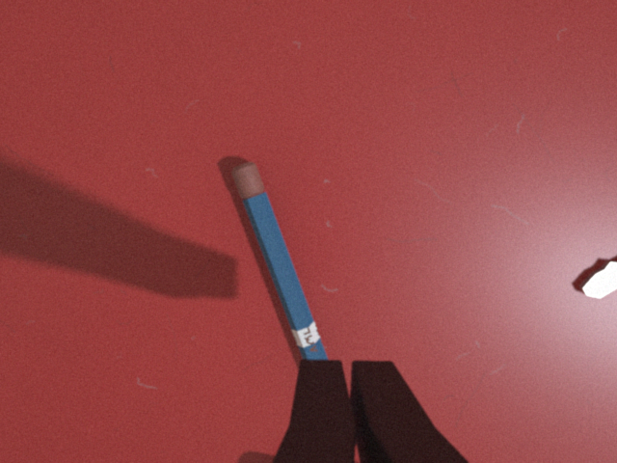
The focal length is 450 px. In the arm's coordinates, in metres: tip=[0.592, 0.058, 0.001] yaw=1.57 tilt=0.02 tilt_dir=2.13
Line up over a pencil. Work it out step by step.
Pencil: pixel (279, 260)
Going straight down, the gripper lands at: (328, 319)
Offset right in the picture ≈ -0.016 m
Offset up in the picture ≈ 0.020 m
Picture right, in the arm's axes = (cos(yaw), sin(yaw)) = (cos(1.57), sin(1.57)) = (0.001, 1.000)
Picture up, in the arm's axes = (-sin(yaw), cos(yaw)) = (-1.000, 0.001)
Move = offset right * picture right + offset up * picture up = -0.016 * (0.001, 1.000) + 0.020 * (-1.000, 0.001) = (-0.020, -0.016) m
New position = tip + move = (0.592, 0.058) + (-0.020, -0.016) = (0.572, 0.042) m
Distance to move = sqrt((-0.020)^2 + (-0.016)^2) = 0.026 m
Already lined up (within 0.02 m)? 0.026 >= 0.02, so no
